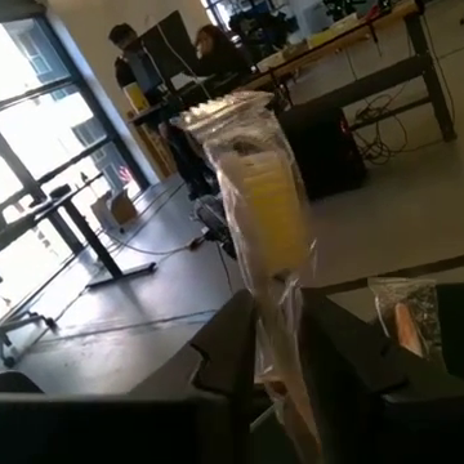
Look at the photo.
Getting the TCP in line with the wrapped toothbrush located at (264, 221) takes 0.5 cm to the left and 2.3 cm up.
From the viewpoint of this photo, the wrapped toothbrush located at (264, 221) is 10.0 cm away.
